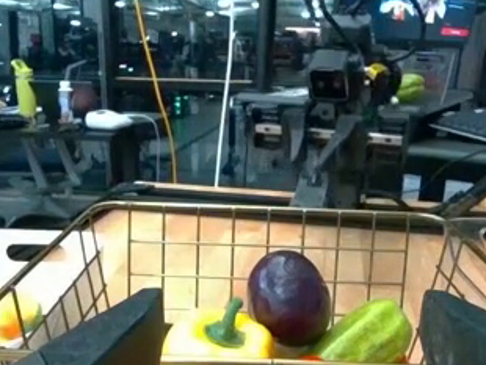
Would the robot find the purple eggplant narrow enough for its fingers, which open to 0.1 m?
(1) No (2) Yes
(2) Yes
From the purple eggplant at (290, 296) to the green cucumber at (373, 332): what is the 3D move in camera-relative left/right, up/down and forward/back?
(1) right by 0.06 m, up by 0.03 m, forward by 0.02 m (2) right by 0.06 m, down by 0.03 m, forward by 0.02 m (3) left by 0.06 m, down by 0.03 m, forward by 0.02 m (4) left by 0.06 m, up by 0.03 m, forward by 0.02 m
(2) right by 0.06 m, down by 0.03 m, forward by 0.02 m
